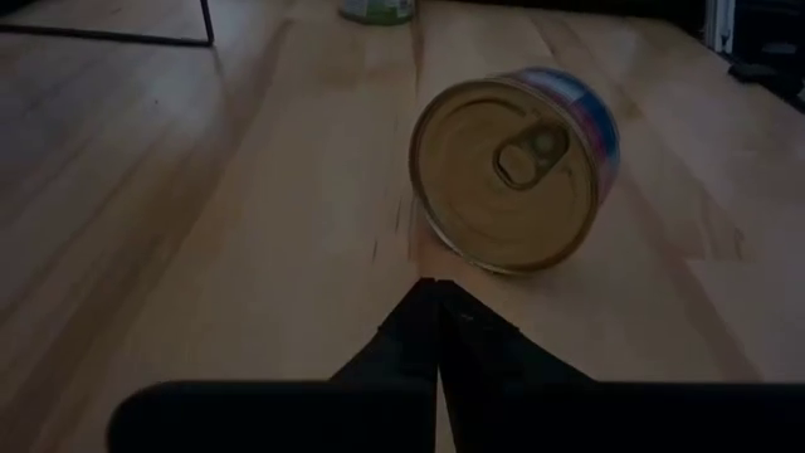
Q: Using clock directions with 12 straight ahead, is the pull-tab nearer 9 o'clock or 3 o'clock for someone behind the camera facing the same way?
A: 3 o'clock
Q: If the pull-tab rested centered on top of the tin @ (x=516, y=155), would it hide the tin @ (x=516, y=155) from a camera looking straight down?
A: no
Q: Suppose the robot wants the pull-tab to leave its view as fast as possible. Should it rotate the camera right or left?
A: left
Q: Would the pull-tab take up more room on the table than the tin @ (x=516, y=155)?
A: no
